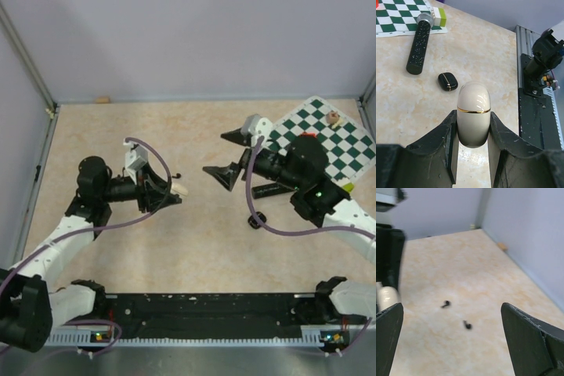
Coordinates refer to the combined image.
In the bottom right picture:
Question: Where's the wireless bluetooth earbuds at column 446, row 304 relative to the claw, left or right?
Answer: left

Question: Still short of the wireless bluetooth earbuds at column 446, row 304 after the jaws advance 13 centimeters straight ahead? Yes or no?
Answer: yes

